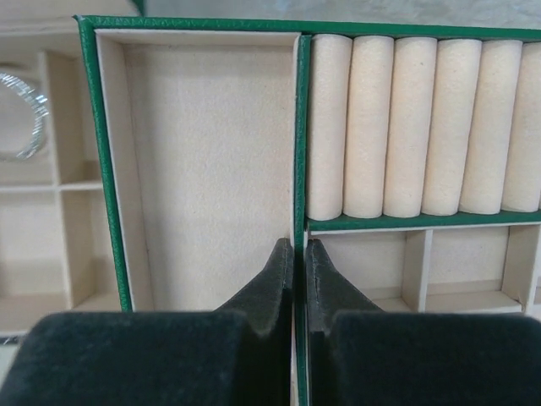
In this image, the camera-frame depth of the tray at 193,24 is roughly 11.4 cm.
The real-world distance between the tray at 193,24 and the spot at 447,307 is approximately 14.4 cm.
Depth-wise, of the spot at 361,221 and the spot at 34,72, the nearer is the spot at 361,221.
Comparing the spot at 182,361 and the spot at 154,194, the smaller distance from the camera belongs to the spot at 182,361.
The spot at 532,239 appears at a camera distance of 13.7 cm.
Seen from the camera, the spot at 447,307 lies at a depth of 15.0 cm.
